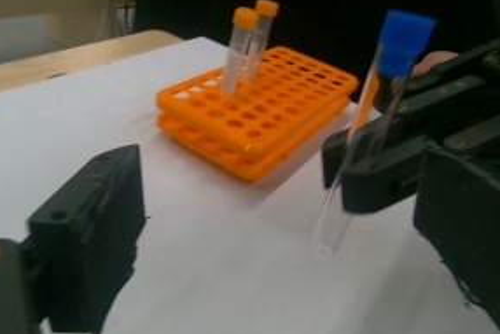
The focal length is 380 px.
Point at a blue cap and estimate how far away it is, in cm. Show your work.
Pixel: (406, 27)
Edges: (391, 76), (412, 15)
Size in pixels = sqrt((412 - 391)**2 + (76 - 15)**2) = 65 px
True size ~ 2.0 cm
Depth = focal length * true size / size in pixels = 380 * 2.0 / 65 = 11.7 cm
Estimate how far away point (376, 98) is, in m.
0.14
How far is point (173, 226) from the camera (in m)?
0.29
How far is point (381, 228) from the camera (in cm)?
33.2
